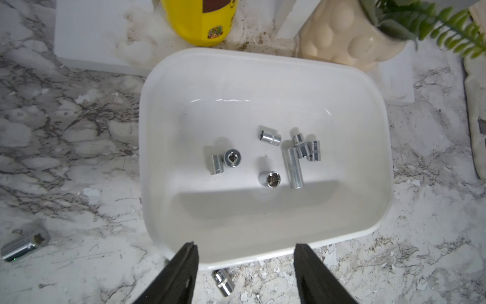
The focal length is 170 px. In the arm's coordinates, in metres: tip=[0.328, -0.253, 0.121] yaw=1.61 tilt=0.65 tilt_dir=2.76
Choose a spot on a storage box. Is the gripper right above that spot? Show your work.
Storage box: pixel (236, 215)
Where the gripper would land: (217, 212)
Gap right in the picture ≈ 0.022 m
Gap up in the picture ≈ -0.004 m
Picture right, in the arm's axes = (cos(yaw), sin(yaw)) = (cos(1.61), sin(1.61)) = (-0.039, 0.999)
Picture up, in the arm's axes = (-sin(yaw), cos(yaw)) = (-0.999, -0.039)
Move = gap right × picture right + gap up × picture up = 0.022 × (-0.039, 0.999) + (-0.004) × (-0.999, -0.039) = (0.003, 0.022) m
New position = tip + move = (0.328, -0.253) + (0.003, 0.022) = (0.331, -0.231) m
Distance to move = √(0.003² + 0.022²) = 0.022 m
Lined up (within 0.02 m)? 0.022 ≥ 0.02, so no
